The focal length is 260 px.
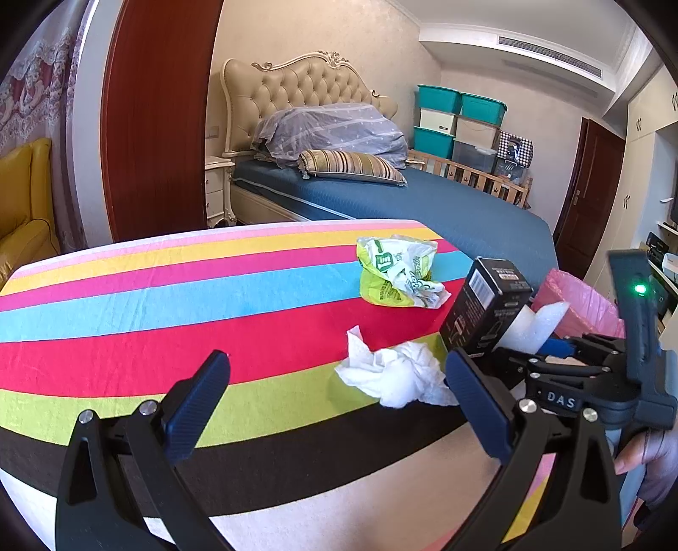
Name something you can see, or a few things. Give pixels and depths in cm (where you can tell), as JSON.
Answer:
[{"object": "yellow armchair", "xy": [21, 212]}, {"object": "blue bed", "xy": [445, 208], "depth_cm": 112.7}, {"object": "striped cloth", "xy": [170, 305], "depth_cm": 21.5}, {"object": "crumpled white tissue", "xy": [398, 373], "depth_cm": 15.5}]

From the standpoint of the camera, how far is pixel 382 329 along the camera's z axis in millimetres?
231

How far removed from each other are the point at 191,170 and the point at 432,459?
71.0 cm

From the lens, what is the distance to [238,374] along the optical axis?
17.1 cm

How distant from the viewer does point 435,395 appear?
6.54 inches

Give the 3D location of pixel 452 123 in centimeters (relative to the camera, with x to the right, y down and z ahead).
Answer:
(145.7, -199.4, 266.8)

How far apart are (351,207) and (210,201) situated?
0.905 m

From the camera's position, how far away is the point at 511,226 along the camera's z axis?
1131 millimetres

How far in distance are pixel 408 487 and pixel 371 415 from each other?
0.057 metres

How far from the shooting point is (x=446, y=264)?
35.6 centimetres

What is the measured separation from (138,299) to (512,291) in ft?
1.108

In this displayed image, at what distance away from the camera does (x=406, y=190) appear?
131.5 centimetres

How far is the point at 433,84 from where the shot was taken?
3.055m

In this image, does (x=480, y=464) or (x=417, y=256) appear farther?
(x=417, y=256)

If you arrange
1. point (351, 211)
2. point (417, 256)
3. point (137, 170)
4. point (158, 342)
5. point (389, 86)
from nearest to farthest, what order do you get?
point (158, 342) < point (417, 256) < point (137, 170) < point (351, 211) < point (389, 86)

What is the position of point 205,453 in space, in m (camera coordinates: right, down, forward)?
(-0.080, 0.104, 0.117)

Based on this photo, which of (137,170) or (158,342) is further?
(137,170)

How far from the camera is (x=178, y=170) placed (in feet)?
1.687
